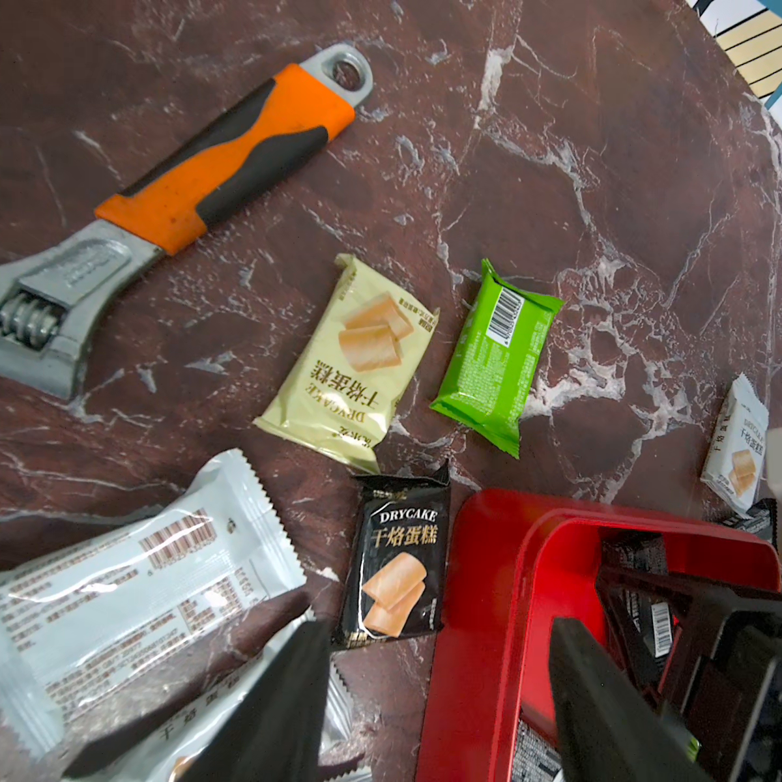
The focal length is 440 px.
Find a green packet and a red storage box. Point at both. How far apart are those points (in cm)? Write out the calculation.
Green packet: pixel (485, 389), depth ≈ 21.0 cm
Red storage box: pixel (524, 560), depth ≈ 17.1 cm
Offset in the image plane ≈ 6.4 cm
Depth offset = 21.0 − 17.1 = 3.9 cm
Distance = √(offset in the image plane² + depth offset²) = √(6.4² + 3.9²) = 7.5 cm
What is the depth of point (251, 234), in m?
0.177
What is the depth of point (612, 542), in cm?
25.7
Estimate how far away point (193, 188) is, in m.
0.155
